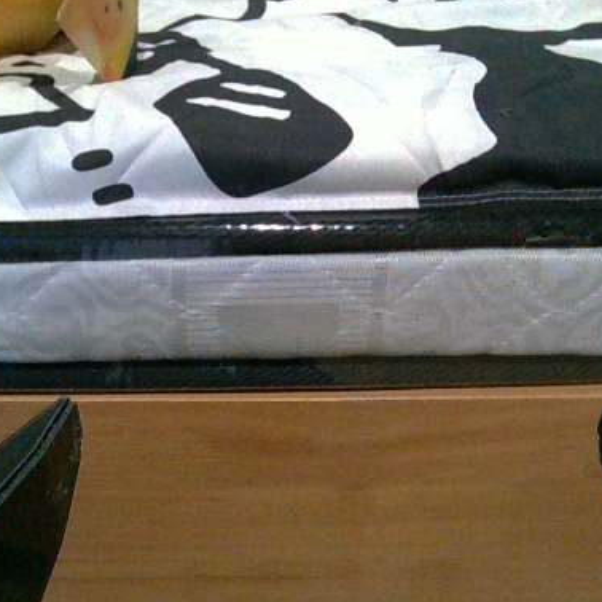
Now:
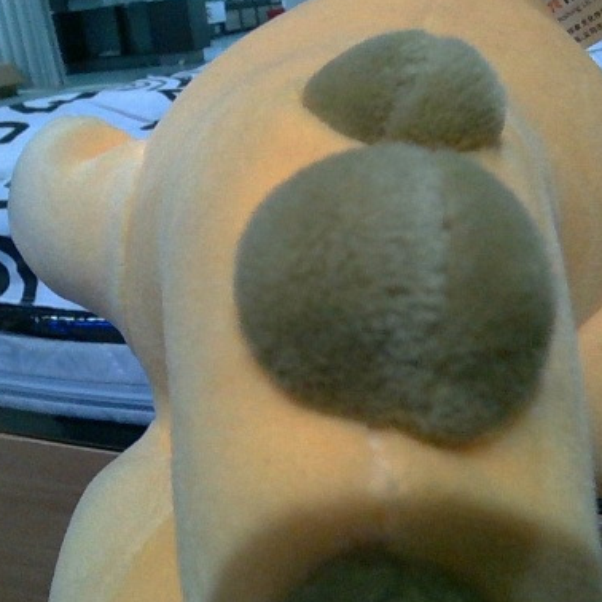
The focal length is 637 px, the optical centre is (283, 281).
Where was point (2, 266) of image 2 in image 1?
out of view
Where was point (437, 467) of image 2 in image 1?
moved
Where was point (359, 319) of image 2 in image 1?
moved
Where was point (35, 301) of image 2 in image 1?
out of view
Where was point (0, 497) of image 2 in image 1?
out of view
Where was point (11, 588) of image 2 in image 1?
out of view
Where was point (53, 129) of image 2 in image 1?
out of view
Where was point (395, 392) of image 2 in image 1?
moved
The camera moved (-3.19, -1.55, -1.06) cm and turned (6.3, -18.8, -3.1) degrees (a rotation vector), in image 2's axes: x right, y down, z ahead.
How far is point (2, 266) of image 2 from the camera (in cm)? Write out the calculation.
In image 1: out of view, so can't triangulate
Depth by eye ≈ 35.8 cm
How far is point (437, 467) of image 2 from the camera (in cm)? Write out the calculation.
In image 1: it moved, so can't triangulate
Depth by eye ≈ 5.2 cm
